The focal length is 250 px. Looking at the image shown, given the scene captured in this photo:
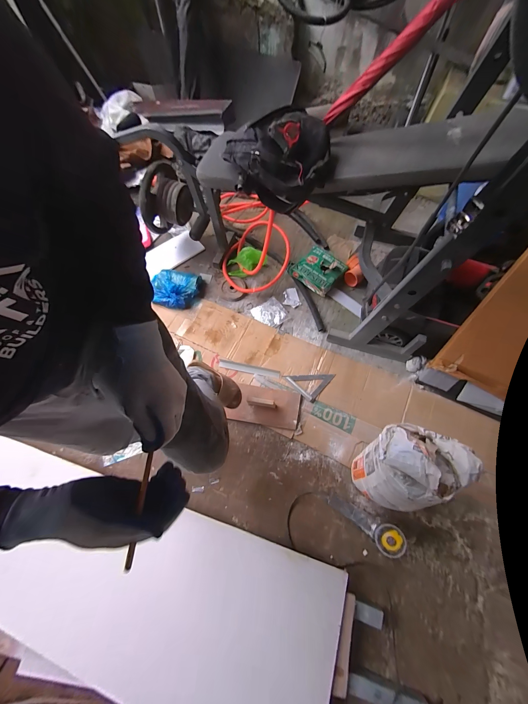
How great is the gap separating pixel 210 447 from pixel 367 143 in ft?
3.840

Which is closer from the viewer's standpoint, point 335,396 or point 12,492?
point 12,492

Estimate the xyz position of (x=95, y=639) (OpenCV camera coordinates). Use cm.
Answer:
(-68.2, 116.6, 100.2)

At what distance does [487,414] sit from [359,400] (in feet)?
1.862

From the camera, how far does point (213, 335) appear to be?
4.510ft

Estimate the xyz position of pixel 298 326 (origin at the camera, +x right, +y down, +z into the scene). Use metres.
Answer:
(0.194, -0.146, 1.392)

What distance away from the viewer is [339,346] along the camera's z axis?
1340mm

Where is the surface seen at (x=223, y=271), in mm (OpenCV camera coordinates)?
(-247, -493, 1512)

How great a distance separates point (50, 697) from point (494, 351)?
209.8cm

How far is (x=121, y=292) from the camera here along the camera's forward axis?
0.349 m

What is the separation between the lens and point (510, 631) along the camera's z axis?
0.929m

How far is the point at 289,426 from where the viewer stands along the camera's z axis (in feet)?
3.884

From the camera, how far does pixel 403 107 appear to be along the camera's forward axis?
1.765 metres

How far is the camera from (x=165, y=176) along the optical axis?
4.406 ft

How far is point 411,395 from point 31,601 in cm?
190.3

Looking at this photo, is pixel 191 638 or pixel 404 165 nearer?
pixel 404 165

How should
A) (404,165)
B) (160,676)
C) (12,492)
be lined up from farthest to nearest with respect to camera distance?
(160,676) → (404,165) → (12,492)

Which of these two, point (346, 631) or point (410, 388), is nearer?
point (346, 631)

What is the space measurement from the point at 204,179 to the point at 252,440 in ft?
3.812

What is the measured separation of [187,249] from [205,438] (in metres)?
1.436

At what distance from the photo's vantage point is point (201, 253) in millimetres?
1608

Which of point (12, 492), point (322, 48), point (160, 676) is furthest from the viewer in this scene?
point (322, 48)

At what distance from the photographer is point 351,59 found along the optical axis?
1.689 m
